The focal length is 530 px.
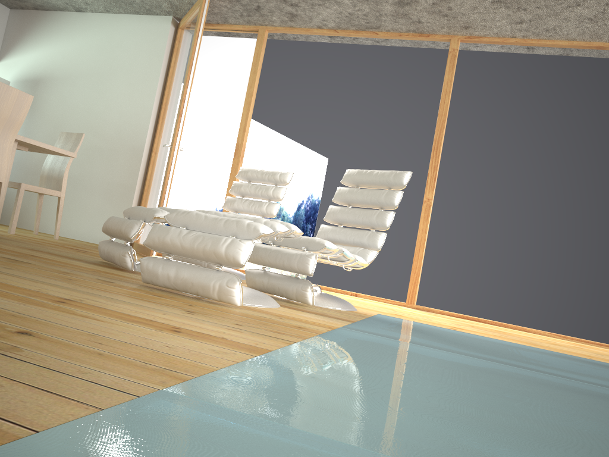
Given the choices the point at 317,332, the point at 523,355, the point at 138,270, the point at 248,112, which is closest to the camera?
the point at 317,332

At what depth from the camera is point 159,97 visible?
5453mm

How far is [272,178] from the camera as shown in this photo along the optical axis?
4.60 metres

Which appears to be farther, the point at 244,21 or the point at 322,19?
the point at 244,21

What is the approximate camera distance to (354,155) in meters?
4.86

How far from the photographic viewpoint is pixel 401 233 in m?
4.65

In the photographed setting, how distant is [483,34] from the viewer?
460cm

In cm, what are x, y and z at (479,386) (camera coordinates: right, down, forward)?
(51, 51, 155)

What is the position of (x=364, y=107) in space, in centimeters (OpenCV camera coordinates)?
(56, -98, 489)

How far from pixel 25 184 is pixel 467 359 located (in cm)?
396

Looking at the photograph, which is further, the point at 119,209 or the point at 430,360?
the point at 119,209

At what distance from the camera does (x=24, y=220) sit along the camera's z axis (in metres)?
5.67

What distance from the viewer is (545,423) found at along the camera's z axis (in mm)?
1242

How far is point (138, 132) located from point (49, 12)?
194 centimetres

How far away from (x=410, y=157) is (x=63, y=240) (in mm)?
3268

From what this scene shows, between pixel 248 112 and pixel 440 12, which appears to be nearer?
pixel 440 12

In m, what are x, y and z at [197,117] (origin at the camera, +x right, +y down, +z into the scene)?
(-4.71, -4.19, 23.24)

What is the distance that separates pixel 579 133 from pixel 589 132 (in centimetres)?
7

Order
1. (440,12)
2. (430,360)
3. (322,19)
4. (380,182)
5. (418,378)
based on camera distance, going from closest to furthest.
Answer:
(418,378)
(430,360)
(380,182)
(440,12)
(322,19)

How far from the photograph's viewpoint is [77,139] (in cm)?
496

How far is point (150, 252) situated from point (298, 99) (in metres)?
1.99

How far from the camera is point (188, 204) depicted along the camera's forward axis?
23.4 m

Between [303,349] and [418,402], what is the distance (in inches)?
18.9
